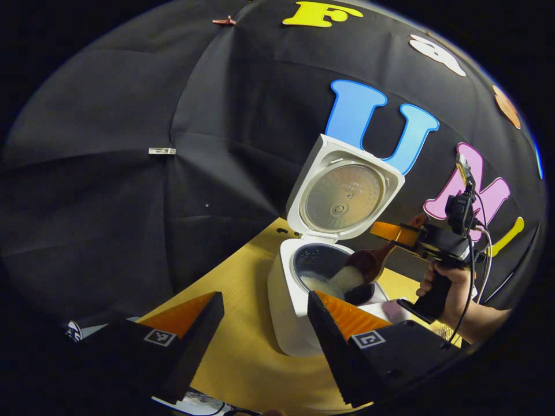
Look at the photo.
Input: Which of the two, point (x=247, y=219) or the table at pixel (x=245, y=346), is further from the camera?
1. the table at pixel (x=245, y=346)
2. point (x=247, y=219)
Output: 2
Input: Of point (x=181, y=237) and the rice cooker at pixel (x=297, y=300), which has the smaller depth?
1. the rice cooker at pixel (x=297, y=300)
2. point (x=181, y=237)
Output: 1
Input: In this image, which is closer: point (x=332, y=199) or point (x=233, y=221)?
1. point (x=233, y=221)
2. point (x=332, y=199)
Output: 2
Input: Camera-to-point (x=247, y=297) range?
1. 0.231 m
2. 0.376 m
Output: 2
